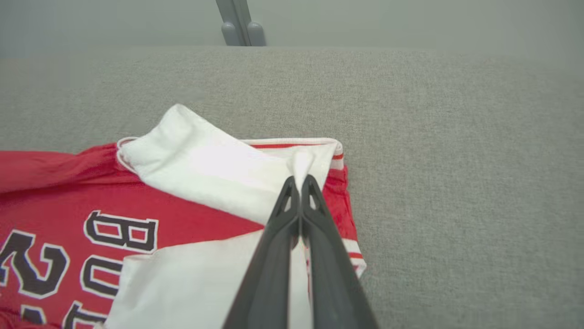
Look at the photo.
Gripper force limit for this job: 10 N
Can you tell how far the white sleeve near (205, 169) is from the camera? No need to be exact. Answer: From the viewpoint of this photo, the white sleeve near (205, 169) is 0.13 metres away.
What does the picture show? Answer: Gripper jaws are over a crumpled red and white garment with white lettering, which lies on a grey surface.
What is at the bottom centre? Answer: It is a pair of dark grey gripper fingers, with their tips close together.
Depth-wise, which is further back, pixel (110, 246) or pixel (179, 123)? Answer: Of pixel (110, 246) and pixel (179, 123), the more distant from the viewpoint is pixel (110, 246).
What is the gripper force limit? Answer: The gripper force limit is 10 N.
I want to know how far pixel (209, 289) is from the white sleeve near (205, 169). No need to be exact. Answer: The white sleeve near (205, 169) lies at a distance from pixel (209, 289) of about 0.08 metres.
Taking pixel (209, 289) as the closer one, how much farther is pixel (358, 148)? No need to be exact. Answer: Relative to pixel (209, 289), pixel (358, 148) is further back by 0.05 metres.
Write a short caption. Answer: A robot gripper at work on a red and white garment.
